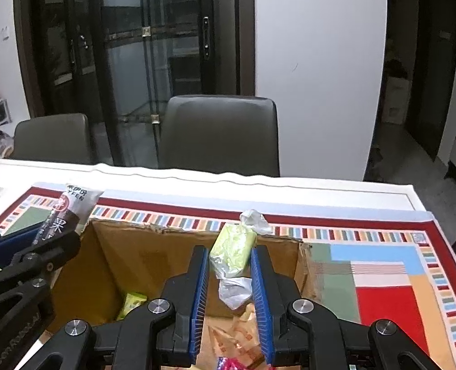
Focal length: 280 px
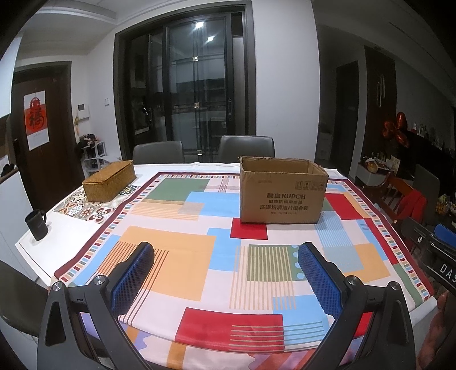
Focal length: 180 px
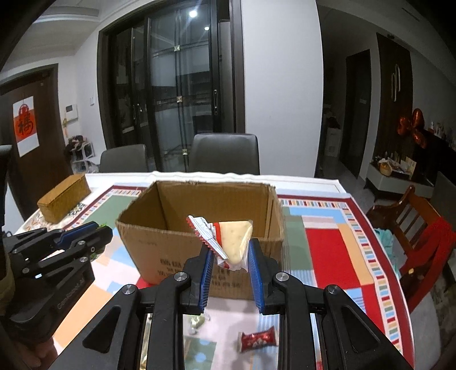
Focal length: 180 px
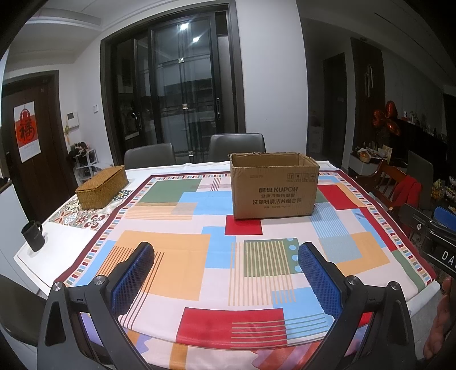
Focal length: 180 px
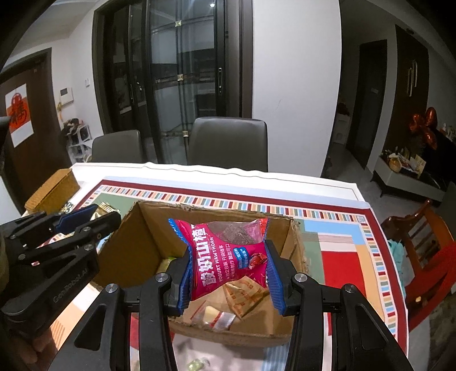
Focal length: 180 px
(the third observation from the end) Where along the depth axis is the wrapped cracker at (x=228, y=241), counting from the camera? 0.12 m
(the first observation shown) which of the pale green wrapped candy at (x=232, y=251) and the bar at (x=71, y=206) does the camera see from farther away The bar
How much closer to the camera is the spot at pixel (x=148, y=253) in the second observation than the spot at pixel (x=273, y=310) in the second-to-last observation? 0.15 m
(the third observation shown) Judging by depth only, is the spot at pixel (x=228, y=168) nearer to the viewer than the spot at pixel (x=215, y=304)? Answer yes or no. No
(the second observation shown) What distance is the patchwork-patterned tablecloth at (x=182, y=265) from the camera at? 0.36 m
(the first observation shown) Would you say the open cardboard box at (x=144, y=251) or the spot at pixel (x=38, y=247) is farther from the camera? The open cardboard box at (x=144, y=251)
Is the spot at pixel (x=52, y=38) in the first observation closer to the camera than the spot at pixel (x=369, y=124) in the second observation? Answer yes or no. Yes
